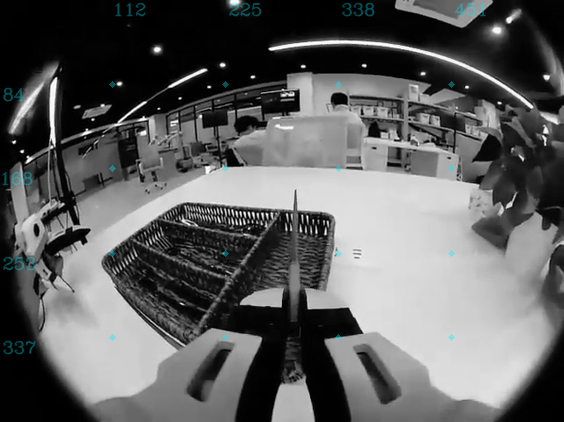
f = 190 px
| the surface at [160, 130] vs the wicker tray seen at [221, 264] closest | The wicker tray seen at [221, 264]. |
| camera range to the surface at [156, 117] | 4.350 metres. |
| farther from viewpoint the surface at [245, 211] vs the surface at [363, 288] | The surface at [245, 211]. |
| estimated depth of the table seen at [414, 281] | 0.216 metres. |
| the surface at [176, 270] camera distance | 0.218 metres. |
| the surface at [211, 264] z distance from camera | 0.261 metres. |
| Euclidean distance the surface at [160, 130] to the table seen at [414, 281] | 6.738 metres. |
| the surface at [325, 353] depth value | 0.053 metres. |
